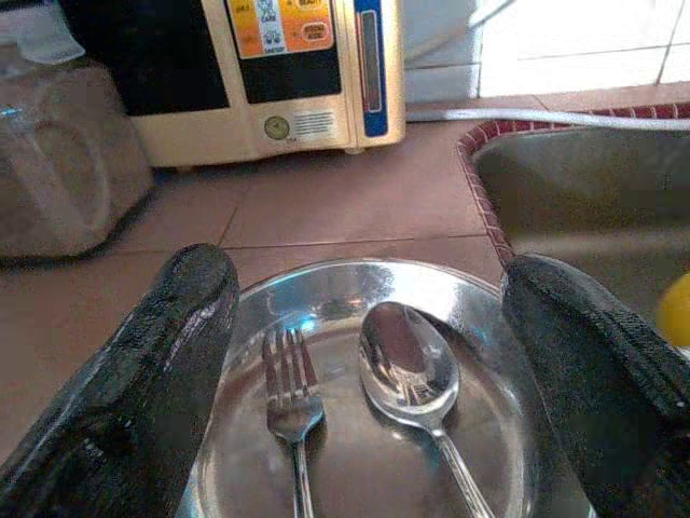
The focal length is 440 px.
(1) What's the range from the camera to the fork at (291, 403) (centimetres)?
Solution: Around 18.2 cm.
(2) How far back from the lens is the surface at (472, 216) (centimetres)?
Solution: Close to 29.3 cm.
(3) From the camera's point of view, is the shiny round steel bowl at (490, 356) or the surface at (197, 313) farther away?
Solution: The shiny round steel bowl at (490, 356) lies farther out.
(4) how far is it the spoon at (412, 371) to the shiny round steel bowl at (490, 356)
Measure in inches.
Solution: Close to 1.3 in.
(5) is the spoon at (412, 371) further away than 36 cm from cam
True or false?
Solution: False
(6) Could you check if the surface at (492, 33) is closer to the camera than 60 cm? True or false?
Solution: True
